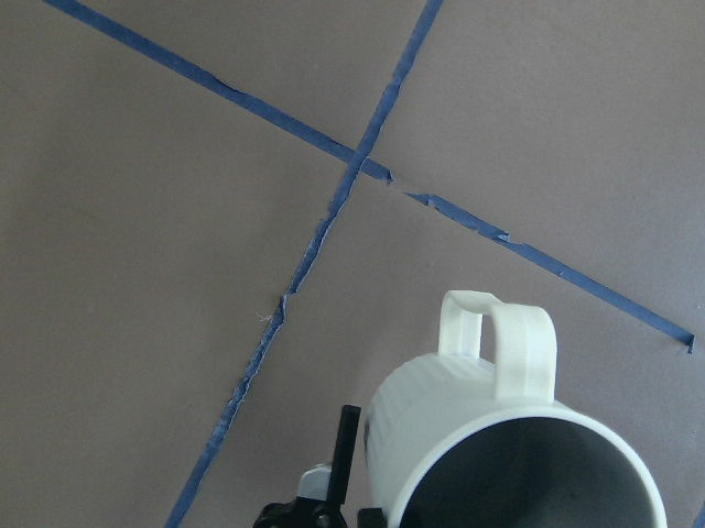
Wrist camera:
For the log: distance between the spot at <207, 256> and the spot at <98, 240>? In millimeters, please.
69
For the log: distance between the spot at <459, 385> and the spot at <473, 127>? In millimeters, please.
232
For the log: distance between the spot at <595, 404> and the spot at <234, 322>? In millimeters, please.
283
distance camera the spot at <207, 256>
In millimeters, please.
344
